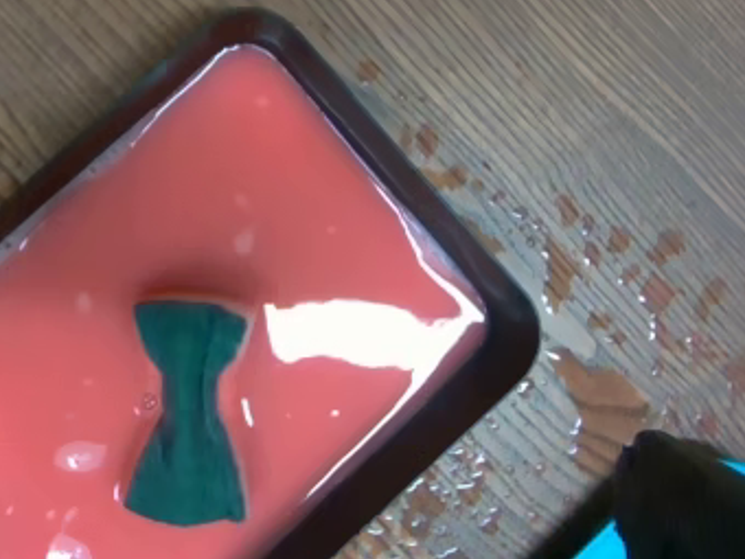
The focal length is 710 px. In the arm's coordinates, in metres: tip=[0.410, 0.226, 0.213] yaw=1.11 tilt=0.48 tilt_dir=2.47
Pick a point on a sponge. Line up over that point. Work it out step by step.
Sponge: at (187, 483)
Going straight down, the gripper lands at: (215, 293)
Gap right in the picture ≈ -0.011 m
Gap up in the picture ≈ -0.072 m
Picture right, in the arm's axes = (cos(yaw), sin(yaw)) = (cos(1.11), sin(1.11)) = (0.445, 0.896)
Picture up, in the arm's axes = (-sin(yaw), cos(yaw)) = (-0.896, 0.445)
Move = gap right × picture right + gap up × picture up = -0.011 × (0.445, 0.896) + (-0.072) × (-0.896, 0.445) = (0.060, -0.042) m
Target = tip + move = (0.410, 0.226) + (0.060, -0.042) = (0.470, 0.184) m
Distance to move = √(0.060² + (-0.042)²) = 0.073 m
Lined up before the move (within 0.02 m)? 0.073 ≥ 0.02, so no
